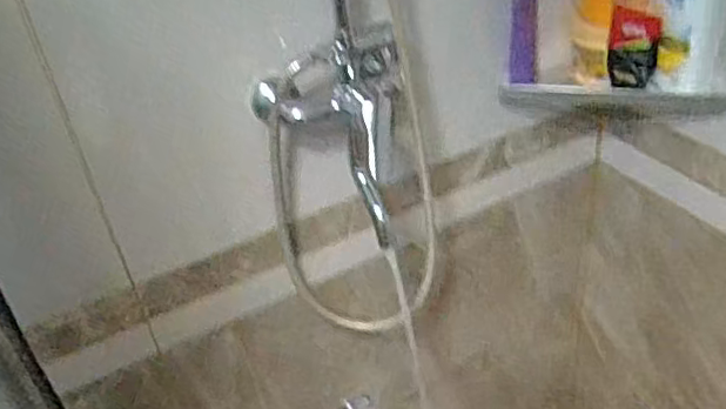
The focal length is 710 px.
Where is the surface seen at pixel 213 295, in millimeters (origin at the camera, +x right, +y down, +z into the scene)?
(-210, 128, 998)

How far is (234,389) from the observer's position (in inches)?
44.71

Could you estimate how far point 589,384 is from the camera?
152.7 cm

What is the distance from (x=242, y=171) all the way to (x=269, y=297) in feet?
0.726

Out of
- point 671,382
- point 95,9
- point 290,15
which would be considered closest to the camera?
point 95,9

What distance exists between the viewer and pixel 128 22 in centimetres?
78.2

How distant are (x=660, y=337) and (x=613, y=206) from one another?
265mm

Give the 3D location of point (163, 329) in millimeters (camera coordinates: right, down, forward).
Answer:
(-276, 174, 987)

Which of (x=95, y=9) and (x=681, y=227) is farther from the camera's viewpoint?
(x=681, y=227)

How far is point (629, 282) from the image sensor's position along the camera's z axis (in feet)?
4.298

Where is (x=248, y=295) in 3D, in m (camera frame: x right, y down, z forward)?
(-0.166, 0.132, 1.033)

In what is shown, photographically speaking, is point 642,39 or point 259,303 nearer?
point 642,39

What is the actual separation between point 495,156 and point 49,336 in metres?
0.680

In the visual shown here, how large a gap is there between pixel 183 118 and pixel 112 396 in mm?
407

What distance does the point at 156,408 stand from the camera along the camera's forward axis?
1044mm

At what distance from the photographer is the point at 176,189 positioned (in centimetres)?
89.6

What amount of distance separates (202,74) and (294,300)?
384 millimetres

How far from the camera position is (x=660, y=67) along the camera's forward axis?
951mm

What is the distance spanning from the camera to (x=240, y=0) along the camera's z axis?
0.838 metres

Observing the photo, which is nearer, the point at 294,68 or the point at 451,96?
the point at 294,68

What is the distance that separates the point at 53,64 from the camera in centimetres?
73.8

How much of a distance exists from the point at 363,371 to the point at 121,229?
1.768 ft

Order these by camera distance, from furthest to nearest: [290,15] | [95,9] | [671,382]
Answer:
[671,382] → [290,15] → [95,9]
